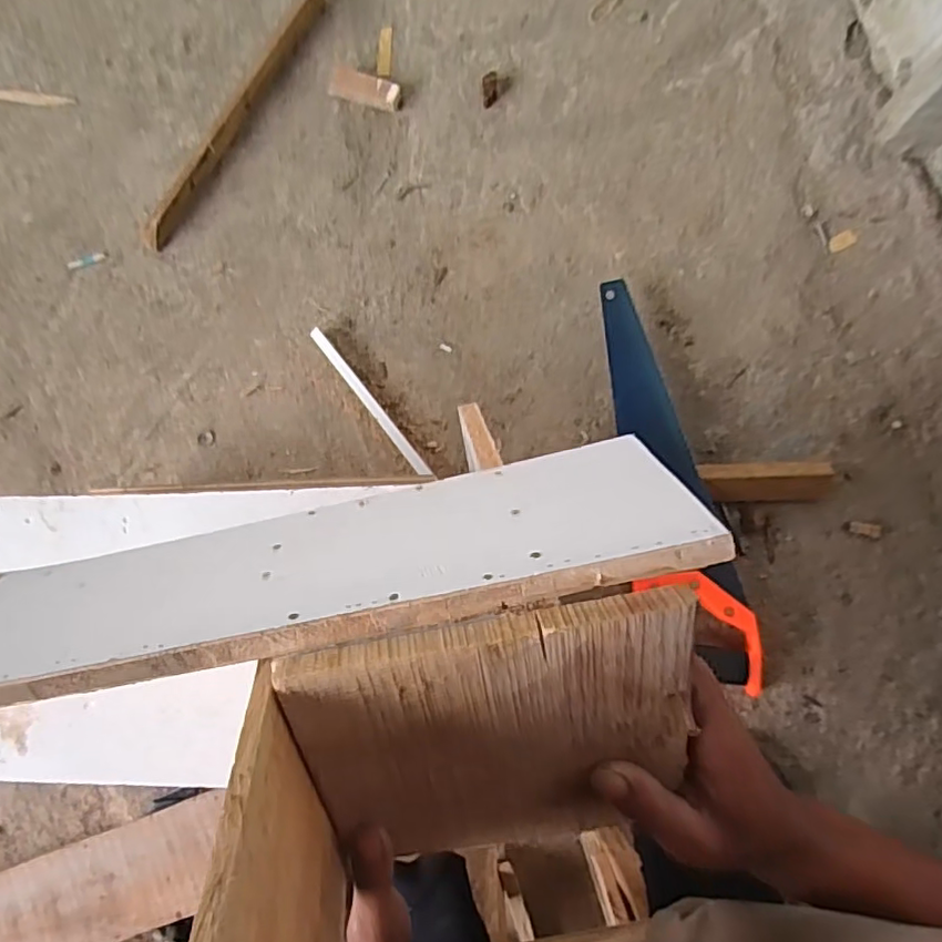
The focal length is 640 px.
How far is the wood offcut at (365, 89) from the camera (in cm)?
73.0
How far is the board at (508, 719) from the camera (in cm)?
30.6
